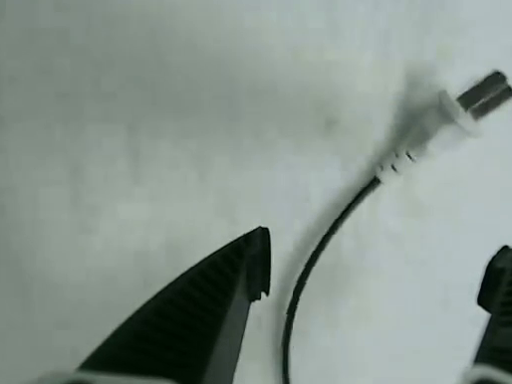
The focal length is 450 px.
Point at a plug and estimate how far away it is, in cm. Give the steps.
Location: (450, 121)
Endpoints: (432, 106), (452, 147)
Size in the image = √((452 − 432)² + (147 − 106)²) = 46 px
Real size ≈ 1.7 cm
Depth = focal length × real size ÷ size in the image = 450 × 1.7 ÷ 46 = 16.6 cm
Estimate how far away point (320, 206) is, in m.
0.18
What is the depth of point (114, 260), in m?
0.18
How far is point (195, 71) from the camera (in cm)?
16.3
